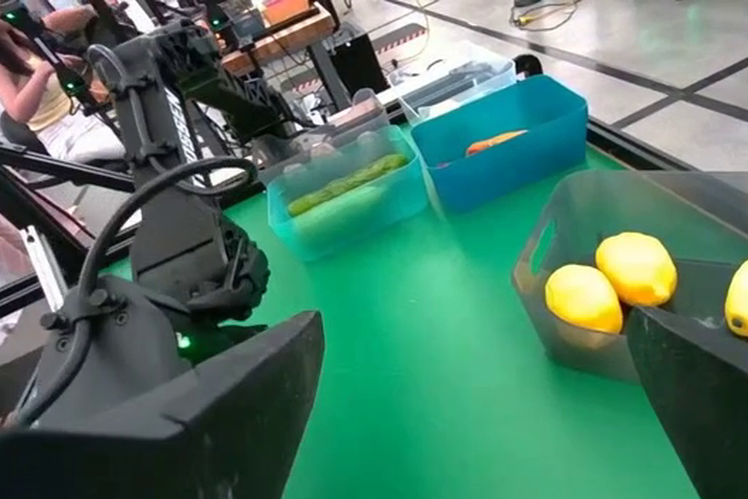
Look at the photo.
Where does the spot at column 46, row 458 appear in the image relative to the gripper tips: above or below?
below
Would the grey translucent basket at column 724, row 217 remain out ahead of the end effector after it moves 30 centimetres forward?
no
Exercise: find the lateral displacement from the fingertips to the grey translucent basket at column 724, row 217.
21.7 centimetres right
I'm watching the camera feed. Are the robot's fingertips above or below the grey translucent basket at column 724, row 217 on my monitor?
below
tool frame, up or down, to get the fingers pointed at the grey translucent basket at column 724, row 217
down
